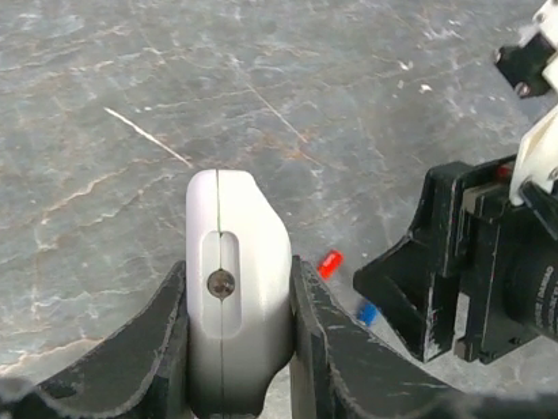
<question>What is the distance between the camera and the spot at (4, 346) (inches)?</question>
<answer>about 13 in</answer>
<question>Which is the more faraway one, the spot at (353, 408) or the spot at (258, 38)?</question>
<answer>the spot at (258, 38)</answer>
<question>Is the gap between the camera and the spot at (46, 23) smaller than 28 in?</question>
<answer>yes</answer>
